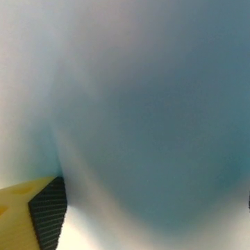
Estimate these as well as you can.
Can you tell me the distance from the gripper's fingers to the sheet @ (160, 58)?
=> About 46 millimetres.
